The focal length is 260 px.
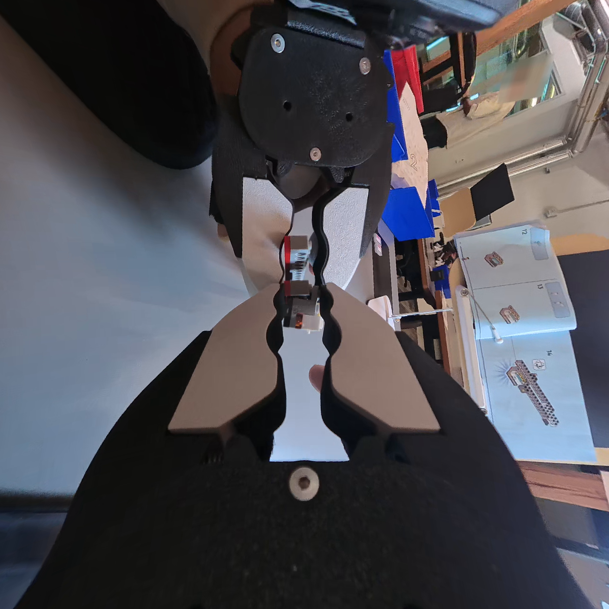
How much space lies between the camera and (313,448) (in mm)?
284

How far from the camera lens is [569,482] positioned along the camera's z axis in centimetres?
183.4

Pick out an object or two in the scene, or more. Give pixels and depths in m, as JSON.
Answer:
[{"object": "open instruction booklet", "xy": [527, 345], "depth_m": 0.397}, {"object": "assembly", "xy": [297, 260], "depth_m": 0.144}]

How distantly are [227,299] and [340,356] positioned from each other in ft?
0.494

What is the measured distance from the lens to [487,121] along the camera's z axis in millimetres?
2869

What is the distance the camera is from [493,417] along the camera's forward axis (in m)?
0.399

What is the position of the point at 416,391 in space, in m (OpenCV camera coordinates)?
(0.032, 0.025, 0.072)

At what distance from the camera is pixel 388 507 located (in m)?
0.046

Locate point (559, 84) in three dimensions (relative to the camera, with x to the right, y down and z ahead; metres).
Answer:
(3.706, -3.191, 3.706)

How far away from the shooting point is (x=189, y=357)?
0.083 metres

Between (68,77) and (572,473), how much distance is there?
3.029m

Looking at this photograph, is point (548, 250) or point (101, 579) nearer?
point (101, 579)

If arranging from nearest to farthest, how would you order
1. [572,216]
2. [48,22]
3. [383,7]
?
1. [383,7]
2. [48,22]
3. [572,216]

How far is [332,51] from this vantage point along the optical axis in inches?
4.33

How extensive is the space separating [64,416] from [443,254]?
2.644m

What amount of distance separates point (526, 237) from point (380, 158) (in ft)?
1.373

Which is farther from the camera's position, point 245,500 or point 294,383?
point 294,383

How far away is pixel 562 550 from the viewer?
1.015 metres
